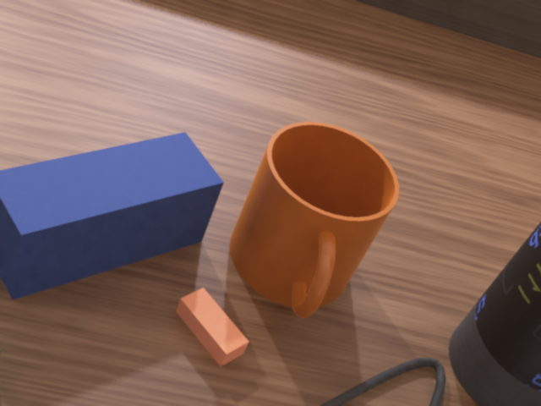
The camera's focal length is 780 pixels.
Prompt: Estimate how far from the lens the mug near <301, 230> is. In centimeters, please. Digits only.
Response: 48.7

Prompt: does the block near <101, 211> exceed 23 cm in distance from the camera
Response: yes

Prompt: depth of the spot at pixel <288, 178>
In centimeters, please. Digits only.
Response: 56.9

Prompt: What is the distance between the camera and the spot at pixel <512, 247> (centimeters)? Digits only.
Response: 65.5

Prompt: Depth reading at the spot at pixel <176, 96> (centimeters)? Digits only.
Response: 65.8

